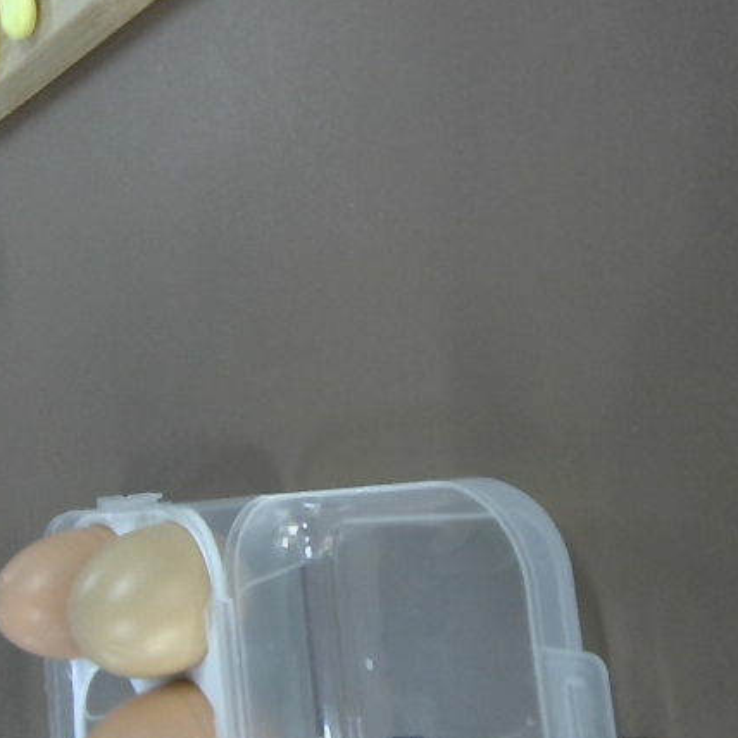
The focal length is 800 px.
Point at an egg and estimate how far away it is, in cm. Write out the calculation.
Pixel: (30, 590)
Opposite edges: (27, 650), (62, 532)
Size in pixels = sqrt((62 - 27)^2 + (650 - 532)^2) = 123 px
Physical size: about 3.6 cm
Distance = focal length * physical size / size in pixels = 800 * 3.6 / 123 = 23.4 cm
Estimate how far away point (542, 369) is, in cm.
19.9
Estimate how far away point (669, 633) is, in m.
0.178
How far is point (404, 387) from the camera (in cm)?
22.7
